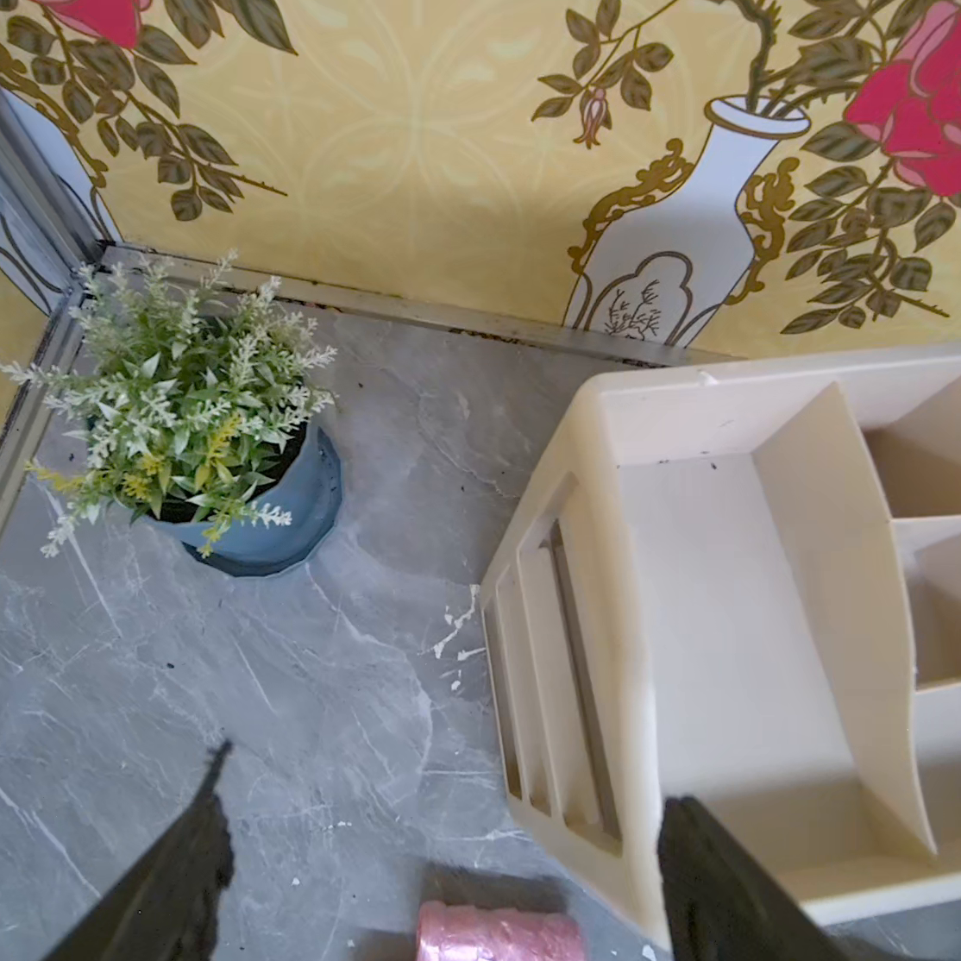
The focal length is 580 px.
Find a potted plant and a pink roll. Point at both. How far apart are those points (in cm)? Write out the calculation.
Potted plant: pixel (197, 399), depth: about 28.6 cm
Pink roll: pixel (519, 953), depth: about 34.5 cm
Offset in the image plane: about 34.3 cm
Depth offset = 34.5 - 28.6 = 5.9 cm
Total distance = sqrt(offset in the image plane^2 + depth offset^2) = sqrt(34.3^2 + 5.9^2) = 34.8 cm
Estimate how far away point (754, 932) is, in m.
0.068
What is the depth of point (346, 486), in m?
0.473
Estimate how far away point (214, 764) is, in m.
0.400
